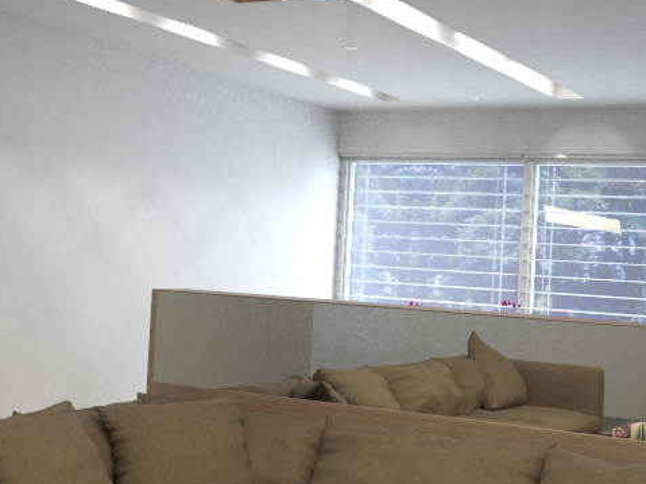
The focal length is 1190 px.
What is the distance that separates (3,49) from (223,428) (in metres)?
4.25

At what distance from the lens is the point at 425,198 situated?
35.7 ft

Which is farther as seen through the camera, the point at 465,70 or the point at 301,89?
the point at 301,89

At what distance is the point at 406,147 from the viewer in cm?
1079

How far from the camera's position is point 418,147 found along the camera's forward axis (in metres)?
10.7

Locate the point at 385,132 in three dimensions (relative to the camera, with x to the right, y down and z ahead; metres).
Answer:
(0.56, -1.00, 10.89)

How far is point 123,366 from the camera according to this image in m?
8.29

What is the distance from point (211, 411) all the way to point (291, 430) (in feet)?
0.83

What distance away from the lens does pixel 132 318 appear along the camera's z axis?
8.37 meters

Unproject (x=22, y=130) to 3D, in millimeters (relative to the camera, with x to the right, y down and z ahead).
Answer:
(-1852, -690, 7256)

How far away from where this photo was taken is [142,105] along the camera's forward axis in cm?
836

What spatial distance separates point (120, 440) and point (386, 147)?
25.2 ft

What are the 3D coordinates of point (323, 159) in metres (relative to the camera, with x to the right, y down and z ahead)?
(0.00, -0.75, 10.86)

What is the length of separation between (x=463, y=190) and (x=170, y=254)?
3.13 meters

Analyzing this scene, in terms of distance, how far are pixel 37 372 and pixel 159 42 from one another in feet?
7.50

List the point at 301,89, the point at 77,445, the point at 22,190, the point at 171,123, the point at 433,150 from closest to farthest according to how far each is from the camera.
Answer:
1. the point at 77,445
2. the point at 22,190
3. the point at 171,123
4. the point at 301,89
5. the point at 433,150

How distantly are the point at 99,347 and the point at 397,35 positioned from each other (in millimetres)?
2901

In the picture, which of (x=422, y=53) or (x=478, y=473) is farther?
(x=422, y=53)

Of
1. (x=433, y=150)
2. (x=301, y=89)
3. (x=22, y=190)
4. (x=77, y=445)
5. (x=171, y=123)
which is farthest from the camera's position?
(x=433, y=150)

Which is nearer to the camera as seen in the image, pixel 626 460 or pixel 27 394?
pixel 626 460

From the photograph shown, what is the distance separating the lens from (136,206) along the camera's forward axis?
27.4 ft

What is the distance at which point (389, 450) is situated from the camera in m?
3.43

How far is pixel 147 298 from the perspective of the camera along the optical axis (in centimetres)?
851
